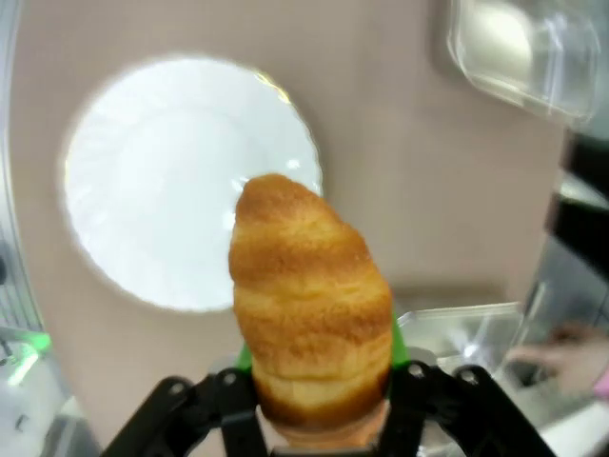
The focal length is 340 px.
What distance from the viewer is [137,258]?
0.289 meters

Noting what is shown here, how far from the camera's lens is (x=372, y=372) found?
3.90 inches

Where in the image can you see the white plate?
(163, 182)

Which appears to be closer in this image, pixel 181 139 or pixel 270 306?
pixel 270 306

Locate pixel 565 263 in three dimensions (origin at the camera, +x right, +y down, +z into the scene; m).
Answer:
(1.456, 0.155, 1.520)

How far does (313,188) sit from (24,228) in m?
0.298

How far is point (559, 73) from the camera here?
256 mm

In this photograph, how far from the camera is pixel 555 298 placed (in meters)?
1.595

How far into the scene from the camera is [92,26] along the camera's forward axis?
0.210 meters

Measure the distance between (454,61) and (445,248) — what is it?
0.188 metres

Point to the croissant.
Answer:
[309,305]

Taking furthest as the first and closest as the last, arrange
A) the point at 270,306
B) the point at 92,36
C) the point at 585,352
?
the point at 585,352, the point at 92,36, the point at 270,306

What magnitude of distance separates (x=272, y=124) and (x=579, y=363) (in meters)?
0.445

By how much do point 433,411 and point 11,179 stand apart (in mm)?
383

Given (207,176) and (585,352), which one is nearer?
(207,176)

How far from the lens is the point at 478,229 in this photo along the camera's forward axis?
1.098ft

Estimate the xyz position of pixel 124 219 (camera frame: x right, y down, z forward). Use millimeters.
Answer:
(-160, -14, 275)

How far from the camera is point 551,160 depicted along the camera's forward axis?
0.314 meters

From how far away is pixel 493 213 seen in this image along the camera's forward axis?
1.082 ft
